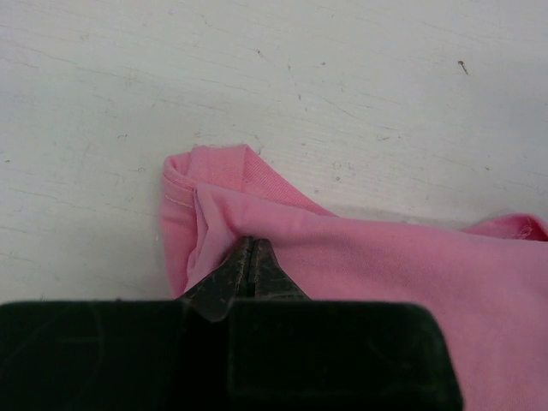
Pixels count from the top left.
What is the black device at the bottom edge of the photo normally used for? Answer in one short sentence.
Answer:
It is normally used for gripping and picking things up.
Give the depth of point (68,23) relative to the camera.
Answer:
Depth: 17.7 centimetres.
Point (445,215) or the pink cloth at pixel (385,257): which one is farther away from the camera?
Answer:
Point (445,215) sits farther back.
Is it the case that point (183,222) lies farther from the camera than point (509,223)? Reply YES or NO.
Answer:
NO
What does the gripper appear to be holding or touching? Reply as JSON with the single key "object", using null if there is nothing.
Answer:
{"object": "pink cloth"}
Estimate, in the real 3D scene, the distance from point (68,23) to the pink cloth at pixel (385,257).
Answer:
Straight line: 20.2 centimetres.
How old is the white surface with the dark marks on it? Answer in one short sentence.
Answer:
I can't tell how old it is from the photo.
